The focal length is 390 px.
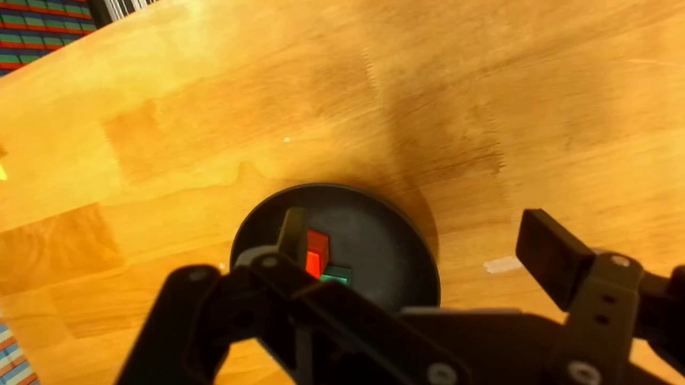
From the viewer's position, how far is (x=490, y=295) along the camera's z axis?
351 millimetres

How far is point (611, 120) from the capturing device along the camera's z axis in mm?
291

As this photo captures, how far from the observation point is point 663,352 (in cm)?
11.4

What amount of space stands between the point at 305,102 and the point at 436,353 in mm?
291

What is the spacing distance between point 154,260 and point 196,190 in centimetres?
10.2

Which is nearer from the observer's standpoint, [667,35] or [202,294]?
[202,294]

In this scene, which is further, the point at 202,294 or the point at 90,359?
the point at 90,359

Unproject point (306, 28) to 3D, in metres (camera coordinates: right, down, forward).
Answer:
(-0.030, -0.136, 0.320)

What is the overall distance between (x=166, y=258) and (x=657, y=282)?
0.417 metres

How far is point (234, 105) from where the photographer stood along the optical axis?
13.91 inches

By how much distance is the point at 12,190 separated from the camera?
1.452 feet

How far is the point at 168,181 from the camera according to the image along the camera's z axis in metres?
0.392

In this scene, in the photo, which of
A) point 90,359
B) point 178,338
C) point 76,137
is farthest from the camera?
point 90,359

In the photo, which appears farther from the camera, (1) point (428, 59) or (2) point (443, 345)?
(1) point (428, 59)

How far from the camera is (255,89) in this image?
34.5 cm

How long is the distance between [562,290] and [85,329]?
537 mm

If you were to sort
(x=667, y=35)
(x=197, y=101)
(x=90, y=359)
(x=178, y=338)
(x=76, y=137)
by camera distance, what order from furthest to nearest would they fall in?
(x=90, y=359), (x=76, y=137), (x=197, y=101), (x=667, y=35), (x=178, y=338)

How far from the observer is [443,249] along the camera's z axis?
13.73 inches

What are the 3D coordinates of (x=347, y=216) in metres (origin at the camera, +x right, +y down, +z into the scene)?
(0.003, 0.020, 0.355)

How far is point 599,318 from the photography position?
0.086 metres

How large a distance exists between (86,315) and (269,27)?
403mm

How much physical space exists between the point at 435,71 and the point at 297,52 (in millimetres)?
114

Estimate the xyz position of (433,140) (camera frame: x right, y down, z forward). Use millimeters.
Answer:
(74, -44, 323)
